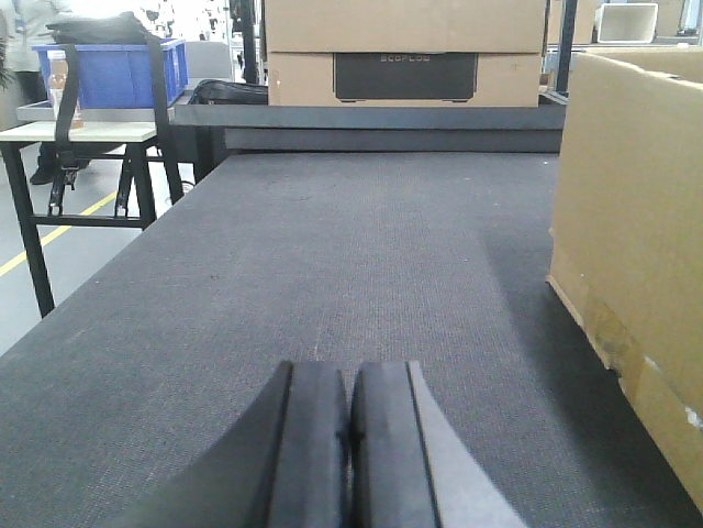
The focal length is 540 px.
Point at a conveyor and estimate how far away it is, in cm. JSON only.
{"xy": [330, 275], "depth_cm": 53.4}
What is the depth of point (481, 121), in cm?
102.0
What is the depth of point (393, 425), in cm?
8.4
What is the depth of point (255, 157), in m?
1.026
